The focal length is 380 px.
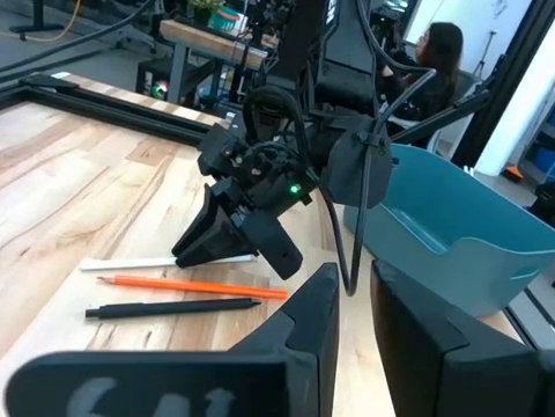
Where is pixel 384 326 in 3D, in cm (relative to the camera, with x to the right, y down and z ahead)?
(2.5, 2.8, 8.6)

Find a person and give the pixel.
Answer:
(436, 52)

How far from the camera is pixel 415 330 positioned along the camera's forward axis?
0.217ft

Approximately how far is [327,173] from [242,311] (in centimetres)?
15.7

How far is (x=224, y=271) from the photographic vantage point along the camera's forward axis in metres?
0.401

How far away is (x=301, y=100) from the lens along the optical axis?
14.17 inches

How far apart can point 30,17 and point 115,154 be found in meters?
4.656

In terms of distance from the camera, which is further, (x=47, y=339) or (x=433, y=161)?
(x=433, y=161)

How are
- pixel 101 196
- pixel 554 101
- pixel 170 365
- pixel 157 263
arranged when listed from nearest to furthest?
pixel 170 365 < pixel 157 263 < pixel 101 196 < pixel 554 101

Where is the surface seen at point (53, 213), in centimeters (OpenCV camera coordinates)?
(-22.9, 0.5, 41.0)

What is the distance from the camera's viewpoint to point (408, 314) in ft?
0.228

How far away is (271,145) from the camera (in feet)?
1.119

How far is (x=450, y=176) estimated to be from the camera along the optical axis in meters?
0.575

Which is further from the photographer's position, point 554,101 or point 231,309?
point 554,101

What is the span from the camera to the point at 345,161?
11.76 inches

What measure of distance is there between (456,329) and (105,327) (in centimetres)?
30.5

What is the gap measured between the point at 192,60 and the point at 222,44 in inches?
19.23

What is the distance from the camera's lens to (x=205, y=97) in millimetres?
2916
